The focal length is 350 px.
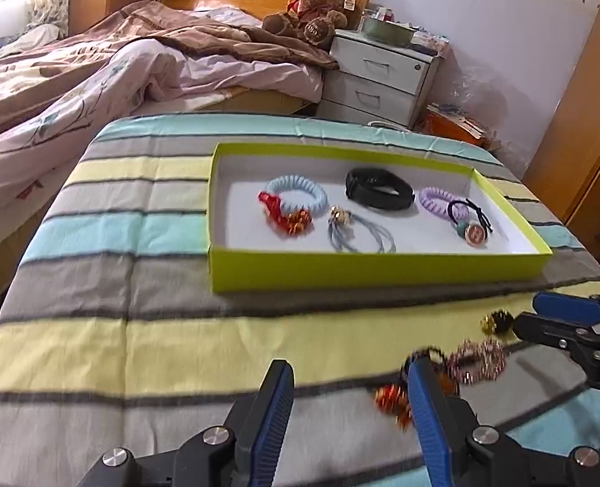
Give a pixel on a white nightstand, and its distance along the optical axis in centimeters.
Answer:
(381,78), 123.3 centimeters

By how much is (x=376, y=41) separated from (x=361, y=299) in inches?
50.58

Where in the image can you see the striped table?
(159, 353)

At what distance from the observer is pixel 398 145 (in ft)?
1.475

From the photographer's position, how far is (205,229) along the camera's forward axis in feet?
0.833

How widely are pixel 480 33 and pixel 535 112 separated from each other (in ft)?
1.584

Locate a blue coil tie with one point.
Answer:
(296, 195)

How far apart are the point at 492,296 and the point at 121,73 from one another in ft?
2.417

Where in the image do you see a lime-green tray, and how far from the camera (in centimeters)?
(358,272), 21.6 centimeters

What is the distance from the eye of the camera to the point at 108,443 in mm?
124

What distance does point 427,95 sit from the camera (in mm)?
1380

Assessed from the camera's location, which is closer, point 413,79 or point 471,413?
point 471,413

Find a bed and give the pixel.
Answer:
[16,107]

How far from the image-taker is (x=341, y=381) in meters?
0.174

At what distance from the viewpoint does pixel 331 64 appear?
1.248 metres

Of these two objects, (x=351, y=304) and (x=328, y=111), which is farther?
(x=328, y=111)

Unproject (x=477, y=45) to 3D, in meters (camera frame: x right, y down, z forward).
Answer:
(0.807, -0.998, 1.344)

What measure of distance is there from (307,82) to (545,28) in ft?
3.939

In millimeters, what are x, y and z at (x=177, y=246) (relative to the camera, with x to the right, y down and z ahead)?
(-86, 0, 234)

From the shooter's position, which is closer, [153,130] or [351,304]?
[351,304]

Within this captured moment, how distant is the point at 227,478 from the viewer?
0.215 ft

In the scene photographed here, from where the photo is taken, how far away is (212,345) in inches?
7.05
